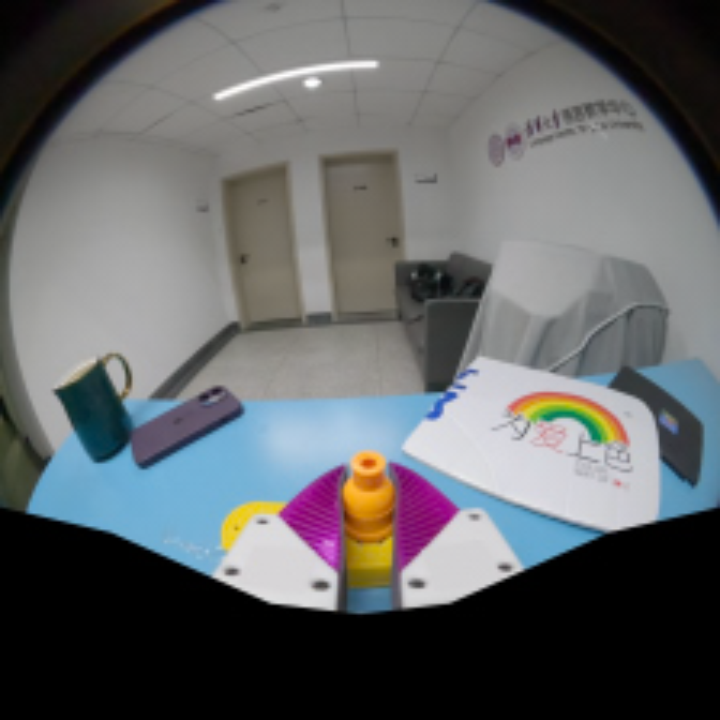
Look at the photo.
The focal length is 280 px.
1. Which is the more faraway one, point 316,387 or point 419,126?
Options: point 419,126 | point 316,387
point 419,126
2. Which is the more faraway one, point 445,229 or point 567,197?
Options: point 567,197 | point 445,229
point 445,229
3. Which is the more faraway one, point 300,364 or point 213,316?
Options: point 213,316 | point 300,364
point 213,316
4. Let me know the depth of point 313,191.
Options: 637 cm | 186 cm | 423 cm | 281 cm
281 cm
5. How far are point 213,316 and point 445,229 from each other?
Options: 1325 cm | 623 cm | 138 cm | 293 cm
293 cm
